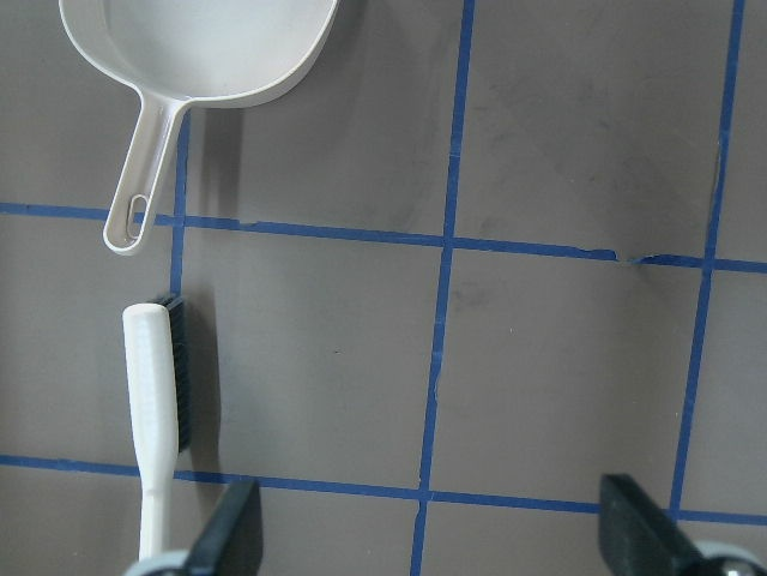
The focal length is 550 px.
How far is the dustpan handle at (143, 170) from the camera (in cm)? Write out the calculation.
Actual size ≈ 12.5 cm
Endpoints: (121, 253), (164, 99)
Size in the image = √((164 - 121)² + (253 - 99)²) = 160 px
Distance from the camera = focal length × actual size / size in the image = 550 × 12.5 / 160 = 43.0 cm
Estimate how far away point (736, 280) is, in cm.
50.2
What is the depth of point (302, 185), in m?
0.498
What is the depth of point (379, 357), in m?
0.511
